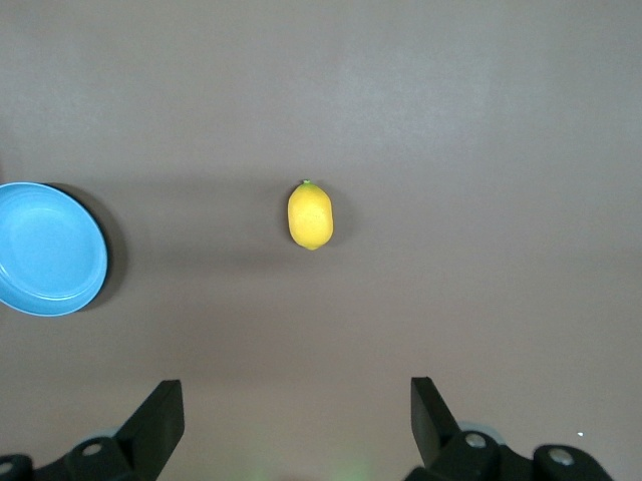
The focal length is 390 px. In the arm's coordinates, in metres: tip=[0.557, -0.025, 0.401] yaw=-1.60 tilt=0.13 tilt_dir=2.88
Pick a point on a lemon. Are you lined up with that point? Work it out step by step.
Lemon: pixel (311, 222)
Spot straight below the gripper: (319, 223)
Gap right in the image ≈ -0.010 m
Gap up in the image ≈ 0.002 m
Image right, in the arm's axes = (cos(yaw), sin(yaw)) = (cos(-1.60), sin(-1.60)) = (-0.029, -1.000)
Image up, in the arm's axes = (-sin(yaw), cos(yaw)) = (1.000, -0.029)
Move = gap right × image right + gap up × image up = -0.010 × (-0.029, -1.000) + 0.002 × (1.000, -0.029) = (0.002, 0.010) m
Goal = tip + move = (0.557, -0.025) + (0.002, 0.010) = (0.559, -0.015) m
Length of the move = √(0.002² + 0.010²) = 0.010 m
Lined up (within 0.02 m)? 0.010 < 0.02, so yes
